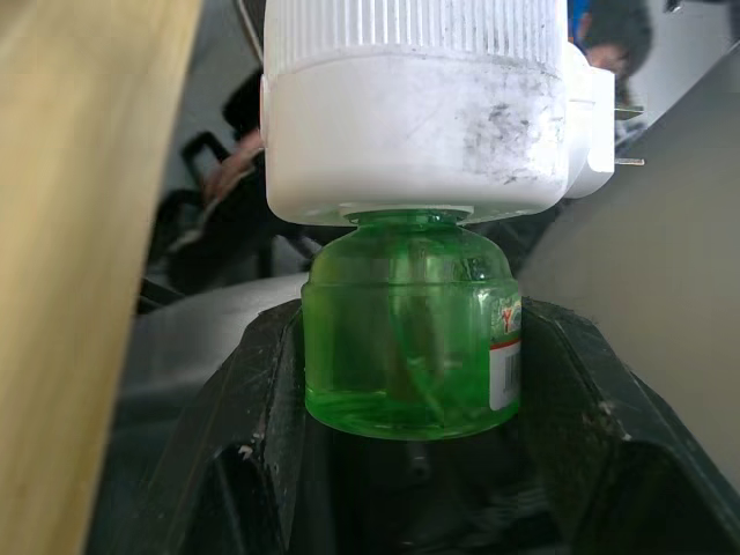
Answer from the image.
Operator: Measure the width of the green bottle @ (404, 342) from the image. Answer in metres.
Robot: 0.038 metres
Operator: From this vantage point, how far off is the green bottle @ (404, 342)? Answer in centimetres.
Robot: 7.5 centimetres
